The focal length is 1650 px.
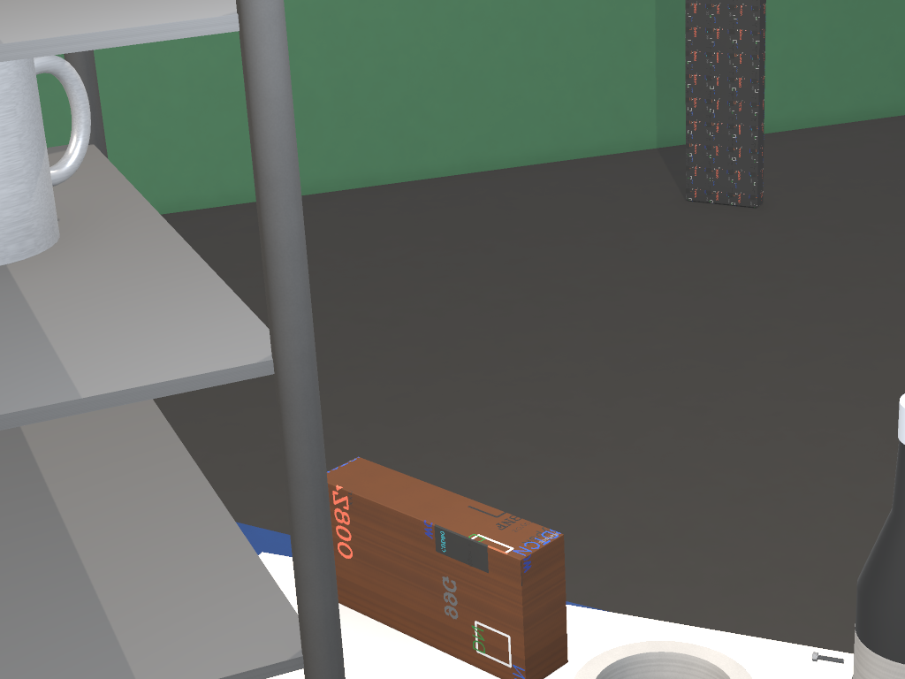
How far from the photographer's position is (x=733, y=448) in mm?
2701

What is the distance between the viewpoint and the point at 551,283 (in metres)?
3.494

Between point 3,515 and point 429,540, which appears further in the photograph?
point 429,540

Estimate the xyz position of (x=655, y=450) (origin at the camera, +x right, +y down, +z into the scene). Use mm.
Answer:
(333, 182, 2711)

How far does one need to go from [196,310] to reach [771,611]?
5.398 feet

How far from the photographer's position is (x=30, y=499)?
87.0cm

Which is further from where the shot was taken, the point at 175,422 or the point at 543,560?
the point at 175,422

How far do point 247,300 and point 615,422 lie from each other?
1007 millimetres

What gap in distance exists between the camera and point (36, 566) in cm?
80.2

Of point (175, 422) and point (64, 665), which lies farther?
point (175, 422)

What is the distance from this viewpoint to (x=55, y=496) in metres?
0.872

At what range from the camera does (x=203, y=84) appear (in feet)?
13.271

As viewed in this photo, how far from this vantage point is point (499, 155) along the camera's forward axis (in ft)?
14.205

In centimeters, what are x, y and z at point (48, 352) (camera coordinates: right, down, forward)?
(-16.7, 0.5, 68.4)

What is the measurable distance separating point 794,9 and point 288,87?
4009 millimetres

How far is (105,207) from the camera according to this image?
34.59 inches

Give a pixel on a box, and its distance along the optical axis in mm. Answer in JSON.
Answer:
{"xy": [449, 570], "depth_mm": 949}

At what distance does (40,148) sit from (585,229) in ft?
10.066
